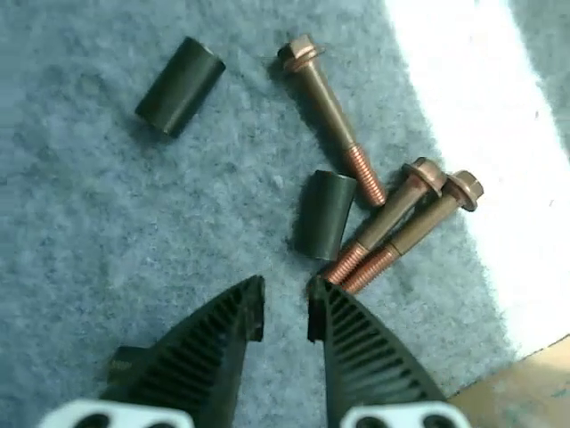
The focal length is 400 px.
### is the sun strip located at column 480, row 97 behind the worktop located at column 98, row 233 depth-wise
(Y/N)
Y

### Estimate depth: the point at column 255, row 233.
6.6 inches from the camera.

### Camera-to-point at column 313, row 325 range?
4.6 inches, roughly.

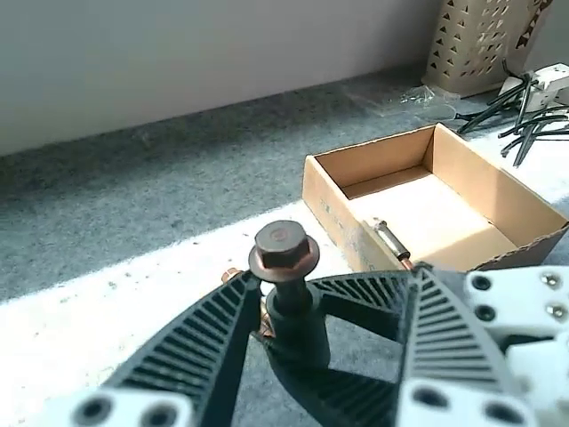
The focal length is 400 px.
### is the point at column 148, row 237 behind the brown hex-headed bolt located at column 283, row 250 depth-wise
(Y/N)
Y

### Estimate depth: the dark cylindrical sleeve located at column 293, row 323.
4.8 inches from the camera.

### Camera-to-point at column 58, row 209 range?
14.3 inches, roughly.

